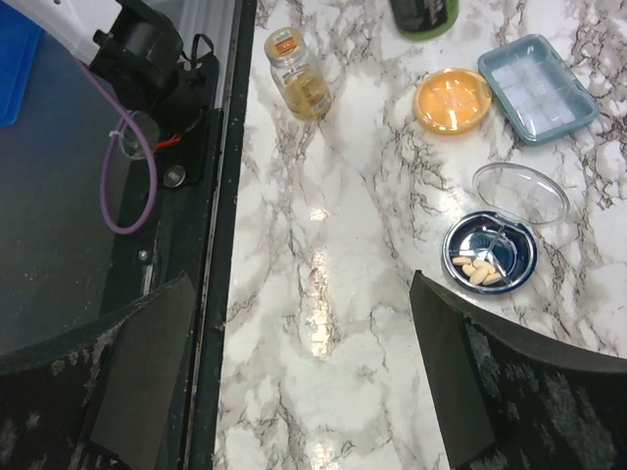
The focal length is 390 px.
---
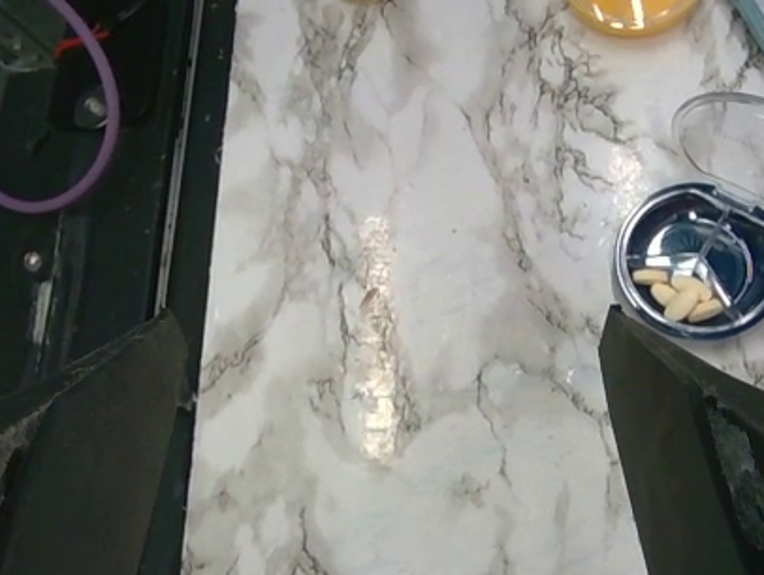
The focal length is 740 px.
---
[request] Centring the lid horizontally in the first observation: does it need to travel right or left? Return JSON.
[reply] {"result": "left"}
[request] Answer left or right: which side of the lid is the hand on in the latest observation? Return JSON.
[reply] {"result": "left"}
